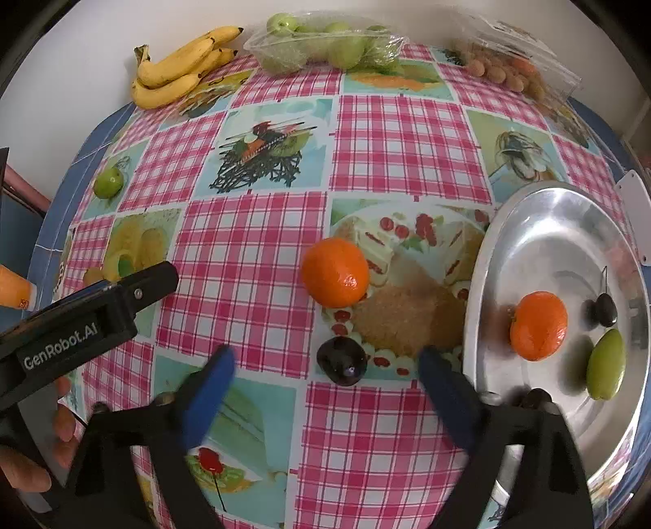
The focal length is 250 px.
How wide does the hand have to open to take the orange at 335,267?
roughly 33 mm
Along the viewing direction, how far away is the orange at 335,267?
I'd estimate 119 mm.
Please estimate how far the orange at 335,267 lies from the metal tray at 536,243.
Roughly 151 mm.
